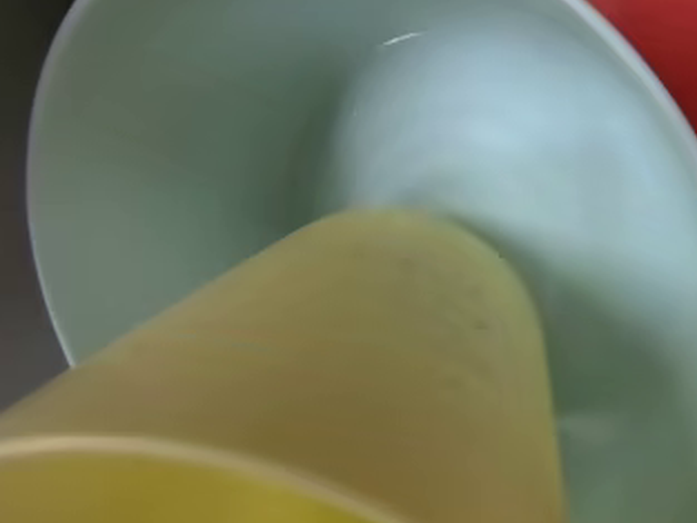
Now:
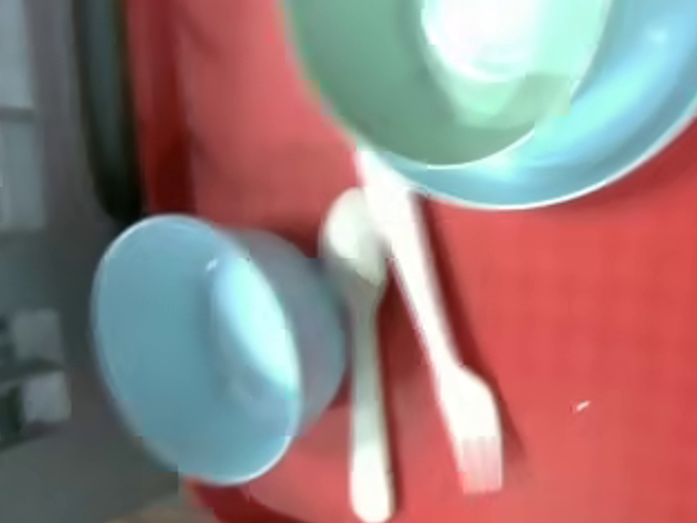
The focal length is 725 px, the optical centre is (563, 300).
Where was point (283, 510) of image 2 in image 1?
out of view
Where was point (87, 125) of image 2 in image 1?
out of view
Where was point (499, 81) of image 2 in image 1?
out of view
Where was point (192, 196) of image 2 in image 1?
out of view
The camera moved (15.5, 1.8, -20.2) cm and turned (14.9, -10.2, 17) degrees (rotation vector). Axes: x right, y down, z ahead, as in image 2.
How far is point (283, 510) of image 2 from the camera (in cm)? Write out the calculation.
Same point in image 1: out of view, so can't triangulate
Depth by eye ≈ 37.8 cm
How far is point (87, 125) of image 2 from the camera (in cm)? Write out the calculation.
Same point in image 1: out of view, so can't triangulate
Depth by eye ≈ 32.6 cm
